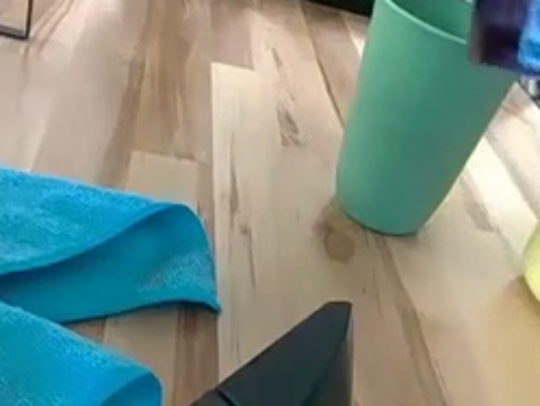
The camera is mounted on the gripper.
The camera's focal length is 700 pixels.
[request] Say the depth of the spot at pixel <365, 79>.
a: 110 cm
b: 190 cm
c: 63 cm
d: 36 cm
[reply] d: 36 cm
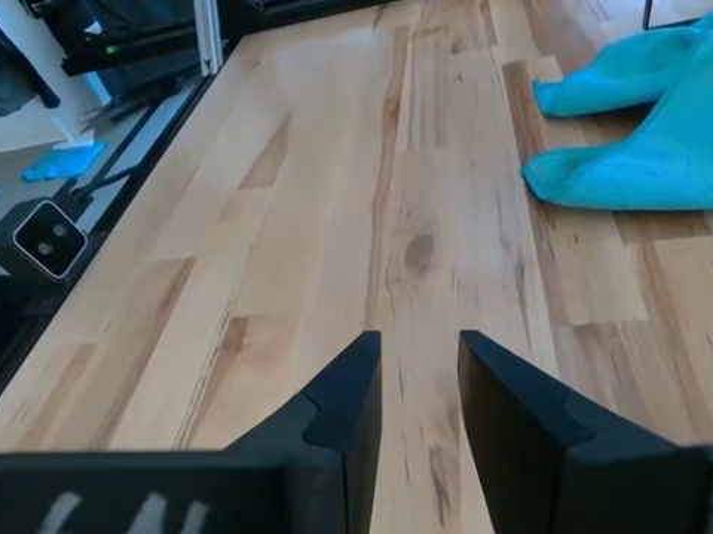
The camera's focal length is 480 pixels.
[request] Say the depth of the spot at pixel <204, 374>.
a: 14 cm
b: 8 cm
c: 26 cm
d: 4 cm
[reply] c: 26 cm
